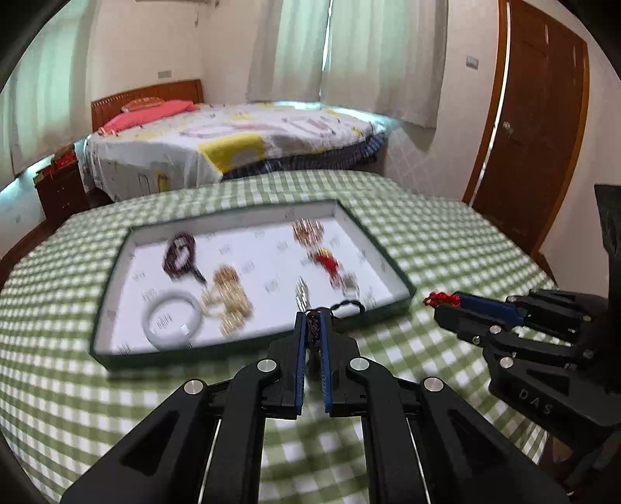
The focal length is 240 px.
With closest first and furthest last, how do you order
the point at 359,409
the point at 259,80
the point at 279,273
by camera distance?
1. the point at 359,409
2. the point at 279,273
3. the point at 259,80

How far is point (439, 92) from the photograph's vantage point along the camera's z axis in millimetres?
1164

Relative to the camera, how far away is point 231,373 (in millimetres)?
183

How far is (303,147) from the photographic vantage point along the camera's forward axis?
2.744 feet

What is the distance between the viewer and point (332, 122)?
3.918 ft

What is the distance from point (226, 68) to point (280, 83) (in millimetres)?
889

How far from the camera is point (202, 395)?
0.06m

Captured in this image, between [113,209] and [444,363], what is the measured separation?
0.65 meters

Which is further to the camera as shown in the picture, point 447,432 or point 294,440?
point 294,440

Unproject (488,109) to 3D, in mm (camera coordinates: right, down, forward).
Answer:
(1189, -1025, 1040)

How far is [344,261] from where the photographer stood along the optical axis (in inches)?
12.26

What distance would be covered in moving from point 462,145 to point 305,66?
1.33m

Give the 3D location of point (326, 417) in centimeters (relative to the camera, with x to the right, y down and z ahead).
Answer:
(1.0, 12.8, 16.2)

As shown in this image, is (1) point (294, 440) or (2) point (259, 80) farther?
(2) point (259, 80)

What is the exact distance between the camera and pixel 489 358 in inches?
3.48

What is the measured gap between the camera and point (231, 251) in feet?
1.00

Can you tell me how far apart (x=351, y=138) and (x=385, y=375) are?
4.312ft
